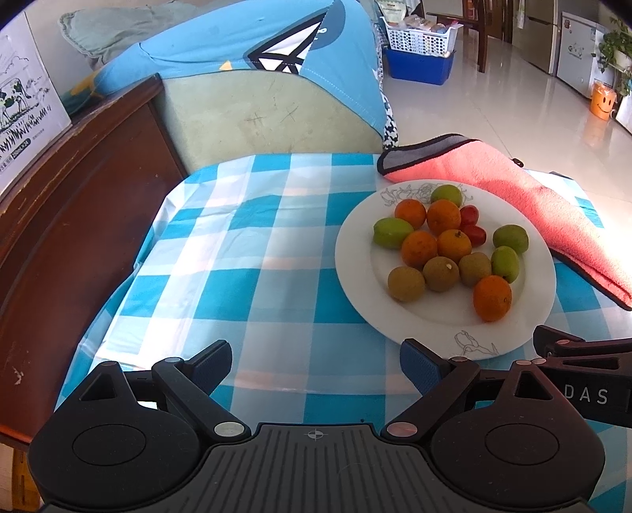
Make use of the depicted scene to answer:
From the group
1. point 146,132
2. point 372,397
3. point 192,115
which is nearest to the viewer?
point 372,397

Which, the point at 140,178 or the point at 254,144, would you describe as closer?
the point at 140,178

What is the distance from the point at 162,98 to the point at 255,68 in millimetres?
156

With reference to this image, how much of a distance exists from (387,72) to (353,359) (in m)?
1.859

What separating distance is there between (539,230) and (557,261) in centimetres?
3.8

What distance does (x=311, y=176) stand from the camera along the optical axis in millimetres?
366

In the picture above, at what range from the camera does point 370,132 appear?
14.40 inches

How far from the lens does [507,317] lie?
0.193m

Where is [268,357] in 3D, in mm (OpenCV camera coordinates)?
(-38, 66, 220)

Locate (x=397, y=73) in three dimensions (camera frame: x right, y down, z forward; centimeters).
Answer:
(47.3, -117.4, 140.0)

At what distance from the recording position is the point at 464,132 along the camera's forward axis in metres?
0.987

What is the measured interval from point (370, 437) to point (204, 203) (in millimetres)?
380

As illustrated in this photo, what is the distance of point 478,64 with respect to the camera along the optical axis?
1.517 m

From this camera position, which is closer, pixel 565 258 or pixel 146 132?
pixel 565 258

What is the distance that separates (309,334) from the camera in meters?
0.228

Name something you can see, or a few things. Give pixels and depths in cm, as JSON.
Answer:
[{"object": "white plate", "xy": [533, 316], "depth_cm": 18.4}, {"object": "pink towel", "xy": [525, 205], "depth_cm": 24.7}, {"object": "dark wooden cabinet", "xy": [71, 221], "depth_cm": 22.4}, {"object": "blue cover", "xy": [253, 59], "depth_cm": 28.8}, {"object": "blue-checked tablecloth", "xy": [253, 276], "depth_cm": 27.3}]

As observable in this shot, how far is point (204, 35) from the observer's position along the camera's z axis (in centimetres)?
26.2

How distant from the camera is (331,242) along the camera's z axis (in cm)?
28.8
